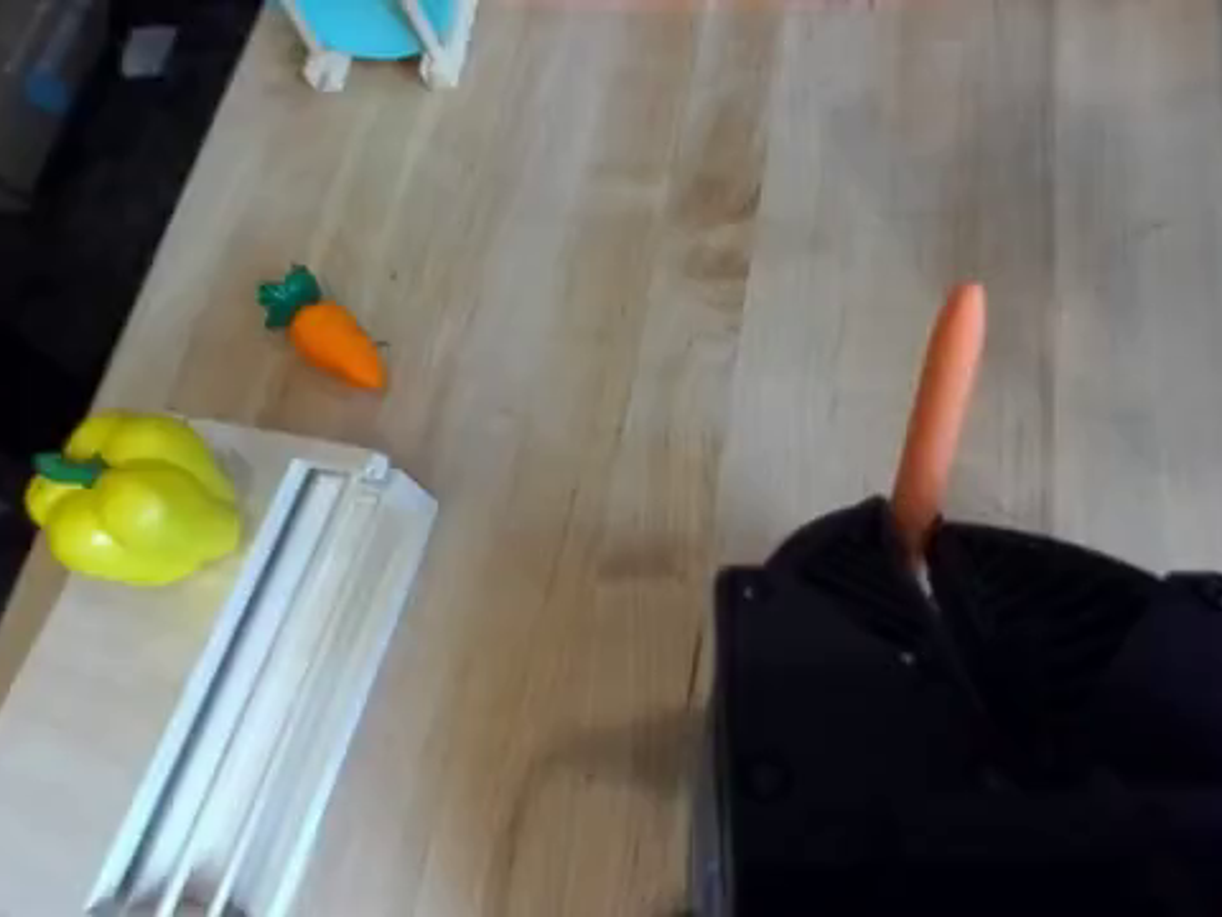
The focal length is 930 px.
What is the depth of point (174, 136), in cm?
177.6
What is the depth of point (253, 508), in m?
0.360
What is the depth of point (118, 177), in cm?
175.5
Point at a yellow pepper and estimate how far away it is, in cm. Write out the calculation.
Location: (128, 500)
Edge pixels: (84, 421), (178, 579)
Size in the image = sqrt((178 - 84)^2 + (579 - 421)^2) = 184 px
Real size ≈ 6.3 cm
Depth = focal length * real size / size in the image = 930 * 6.3 / 184 = 31.8 cm
